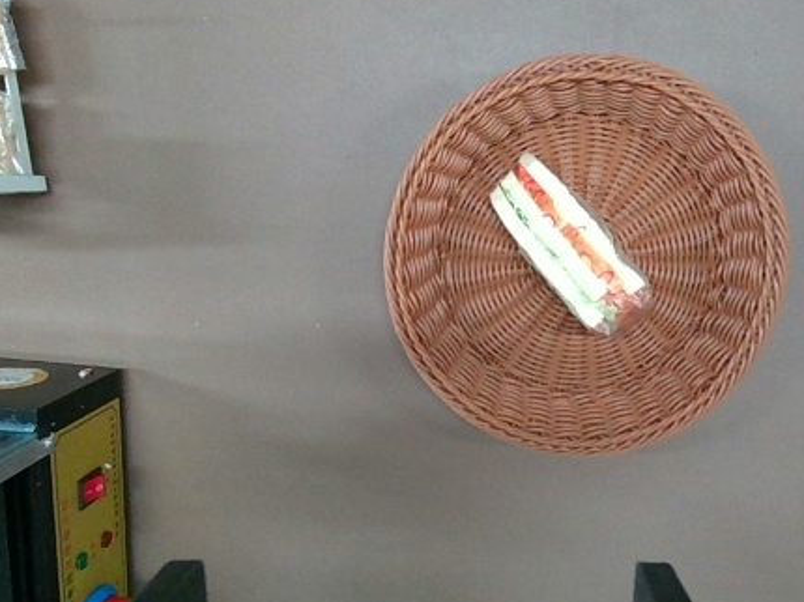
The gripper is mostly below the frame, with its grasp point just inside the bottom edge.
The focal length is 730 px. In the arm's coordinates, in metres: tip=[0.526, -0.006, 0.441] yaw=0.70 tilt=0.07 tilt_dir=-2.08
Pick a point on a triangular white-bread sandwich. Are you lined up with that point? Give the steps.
Triangular white-bread sandwich: at (567, 242)
Spot straight below the gripper: (496, 304)
Gap right in the image ≈ 0.051 m
Gap up in the image ≈ 0.053 m
Image right, in the arm's axes = (cos(yaw), sin(yaw)) = (cos(0.70), sin(0.70)) = (0.765, 0.644)
Image up, in the arm's axes = (-sin(yaw), cos(yaw)) = (-0.644, 0.765)
Move = gap right × image right + gap up × image up = 0.051 × (0.765, 0.644) + 0.053 × (-0.644, 0.765) = (0.005, 0.073) m
New position = tip + move = (0.526, -0.006) + (0.005, 0.073) = (0.531, 0.067) m
Length of the move = √(0.005² + 0.073²) = 0.073 m
Lined up (within 0.02 m)? 0.073 ≥ 0.02, so no
